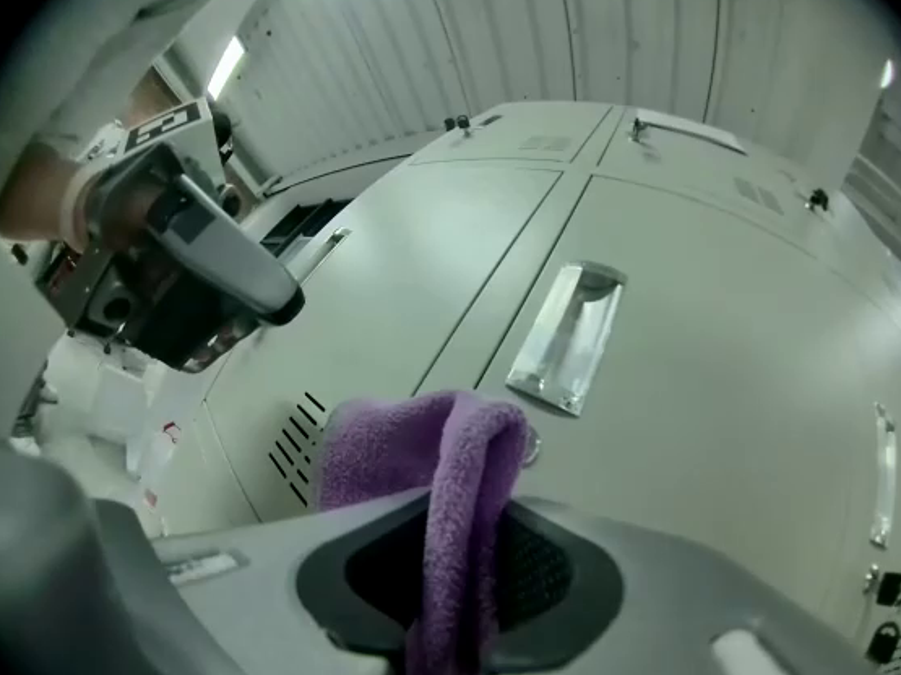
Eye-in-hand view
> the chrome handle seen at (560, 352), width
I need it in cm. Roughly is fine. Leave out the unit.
4
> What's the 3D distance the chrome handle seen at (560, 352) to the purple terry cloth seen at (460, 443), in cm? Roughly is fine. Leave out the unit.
9
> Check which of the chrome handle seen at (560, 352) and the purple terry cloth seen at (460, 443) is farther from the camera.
chrome handle
